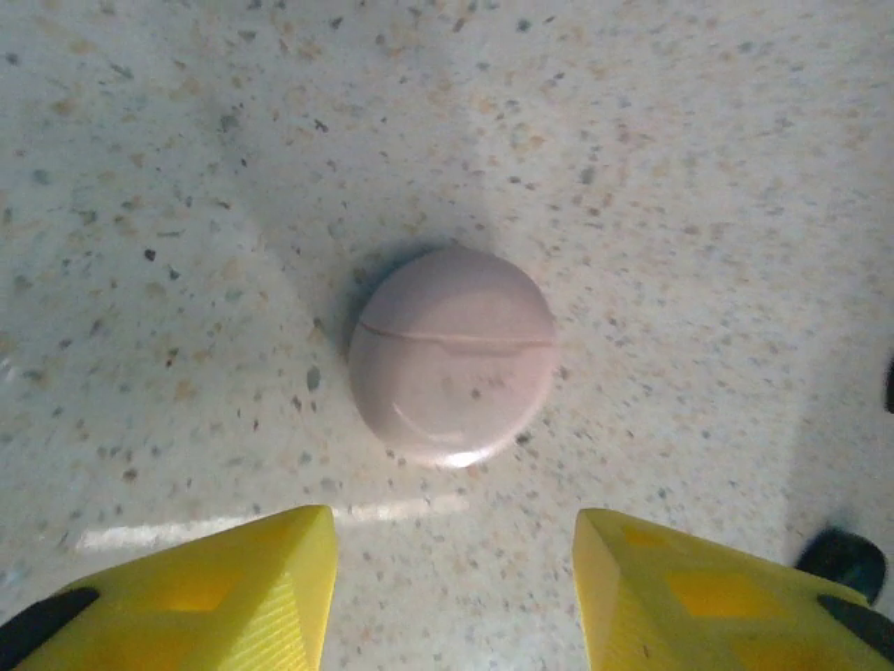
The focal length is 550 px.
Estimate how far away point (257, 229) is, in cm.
10.8
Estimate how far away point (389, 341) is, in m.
0.11
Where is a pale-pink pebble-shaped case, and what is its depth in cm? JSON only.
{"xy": [454, 352], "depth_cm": 11.2}
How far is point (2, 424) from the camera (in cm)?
9.9
